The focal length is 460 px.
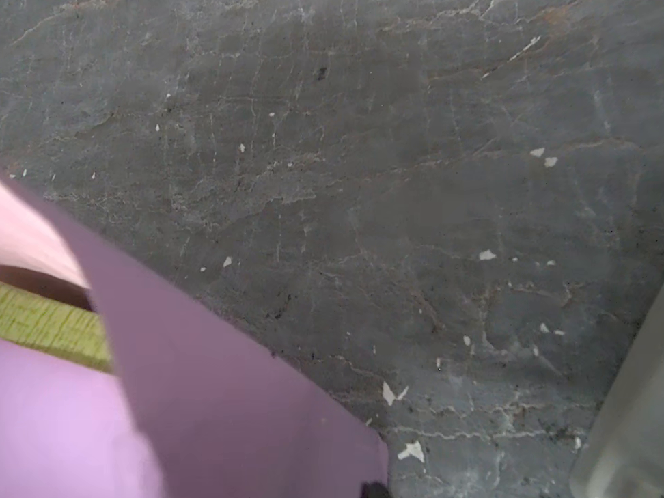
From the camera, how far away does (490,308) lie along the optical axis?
218 millimetres

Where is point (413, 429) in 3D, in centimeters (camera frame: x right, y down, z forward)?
(3.5, 7.5, 21.1)

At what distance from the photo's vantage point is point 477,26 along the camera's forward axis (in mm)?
261

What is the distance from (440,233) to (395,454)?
0.323ft

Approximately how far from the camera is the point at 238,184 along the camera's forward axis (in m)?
0.275

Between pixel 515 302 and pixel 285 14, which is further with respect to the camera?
pixel 285 14

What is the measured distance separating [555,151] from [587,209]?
30 mm

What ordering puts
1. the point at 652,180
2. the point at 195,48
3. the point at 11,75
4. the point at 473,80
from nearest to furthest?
1. the point at 652,180
2. the point at 473,80
3. the point at 195,48
4. the point at 11,75

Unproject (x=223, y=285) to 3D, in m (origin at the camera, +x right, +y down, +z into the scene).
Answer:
(-0.064, 0.020, 0.258)

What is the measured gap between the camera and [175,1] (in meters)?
0.339

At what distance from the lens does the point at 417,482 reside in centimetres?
20.5

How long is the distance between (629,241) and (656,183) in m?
0.027

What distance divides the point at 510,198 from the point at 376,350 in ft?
0.307

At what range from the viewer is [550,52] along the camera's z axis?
0.245 metres

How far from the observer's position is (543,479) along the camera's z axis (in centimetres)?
19.4

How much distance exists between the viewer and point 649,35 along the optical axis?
23.4 centimetres

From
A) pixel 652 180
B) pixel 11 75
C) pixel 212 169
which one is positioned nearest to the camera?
pixel 652 180

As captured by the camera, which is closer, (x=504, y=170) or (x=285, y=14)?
(x=504, y=170)

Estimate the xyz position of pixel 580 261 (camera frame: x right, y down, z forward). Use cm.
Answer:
(10.6, 0.5, 21.4)

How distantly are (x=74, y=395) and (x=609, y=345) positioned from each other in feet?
0.658

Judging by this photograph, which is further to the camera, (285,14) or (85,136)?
(85,136)

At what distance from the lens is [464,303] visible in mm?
221

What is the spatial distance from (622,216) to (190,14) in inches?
11.79
